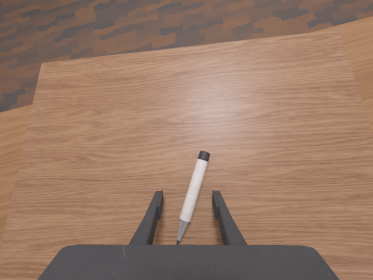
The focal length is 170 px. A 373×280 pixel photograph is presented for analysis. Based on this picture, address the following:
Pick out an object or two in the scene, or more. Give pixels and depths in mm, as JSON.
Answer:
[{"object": "marker", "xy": [192, 193], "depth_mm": 165}]

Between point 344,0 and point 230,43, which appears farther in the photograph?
point 344,0

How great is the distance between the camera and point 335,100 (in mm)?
183

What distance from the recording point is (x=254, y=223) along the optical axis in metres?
0.16

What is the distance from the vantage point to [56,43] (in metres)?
1.14

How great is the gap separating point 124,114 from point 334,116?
235mm

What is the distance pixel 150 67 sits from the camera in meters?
0.22

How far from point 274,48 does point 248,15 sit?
41.93 inches

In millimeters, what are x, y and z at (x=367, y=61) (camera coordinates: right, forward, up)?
(204, 191, 89)

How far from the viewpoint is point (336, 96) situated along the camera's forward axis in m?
0.18

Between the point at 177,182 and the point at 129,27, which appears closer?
the point at 177,182

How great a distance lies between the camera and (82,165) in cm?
19.7

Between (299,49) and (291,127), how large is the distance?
10.1 cm

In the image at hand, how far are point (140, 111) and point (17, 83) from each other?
1393 mm

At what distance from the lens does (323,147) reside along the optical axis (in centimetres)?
17.3

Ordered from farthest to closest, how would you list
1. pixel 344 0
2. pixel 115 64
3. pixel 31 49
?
pixel 31 49 > pixel 344 0 > pixel 115 64

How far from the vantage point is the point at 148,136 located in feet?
0.65

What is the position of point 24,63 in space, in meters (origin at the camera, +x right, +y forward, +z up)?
(-1.082, 1.124, 0.511)
